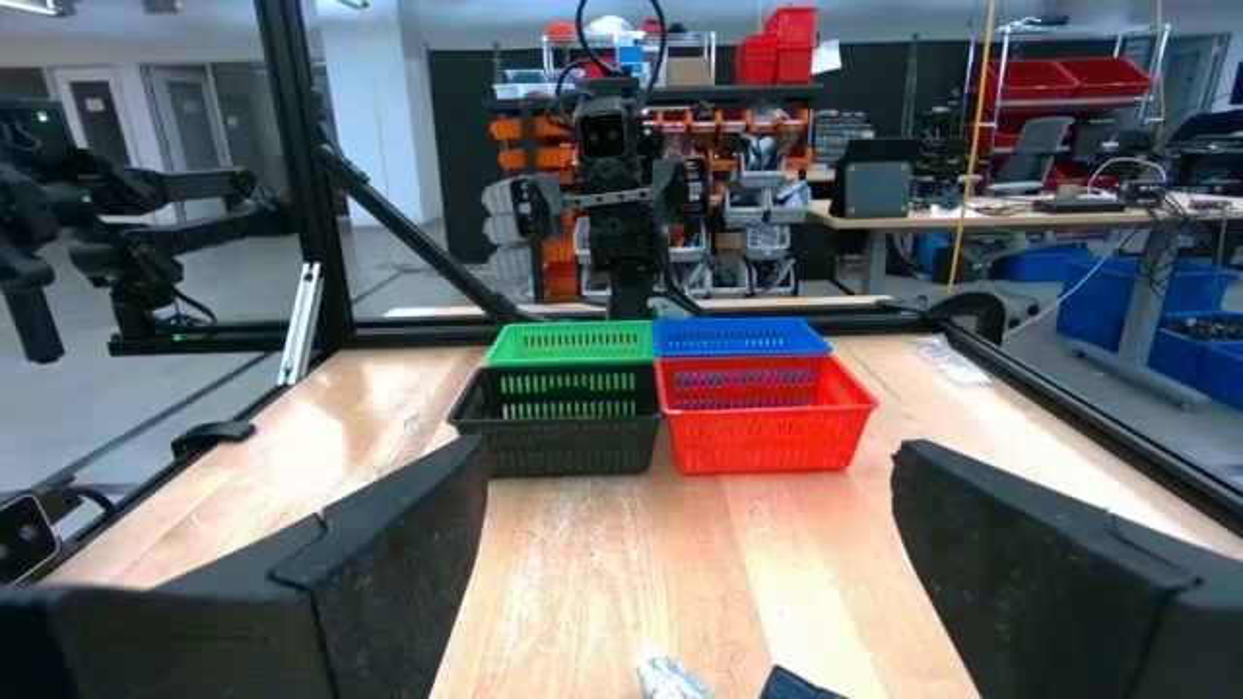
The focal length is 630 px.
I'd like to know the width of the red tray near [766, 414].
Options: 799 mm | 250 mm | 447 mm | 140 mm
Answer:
140 mm
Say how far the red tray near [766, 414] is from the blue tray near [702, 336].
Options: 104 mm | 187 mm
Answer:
187 mm
